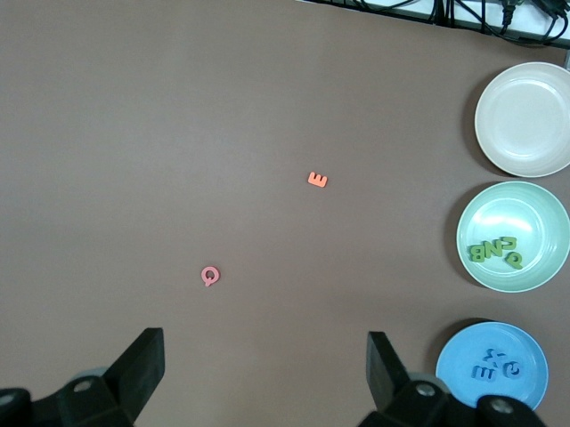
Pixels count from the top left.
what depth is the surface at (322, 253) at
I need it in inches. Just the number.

25.4

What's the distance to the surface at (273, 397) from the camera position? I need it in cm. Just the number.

66.1

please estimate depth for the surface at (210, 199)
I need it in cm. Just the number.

64.8

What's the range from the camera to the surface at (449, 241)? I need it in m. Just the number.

0.633

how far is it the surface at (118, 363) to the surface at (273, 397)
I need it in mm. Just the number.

619

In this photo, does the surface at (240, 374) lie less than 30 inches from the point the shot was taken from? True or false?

true

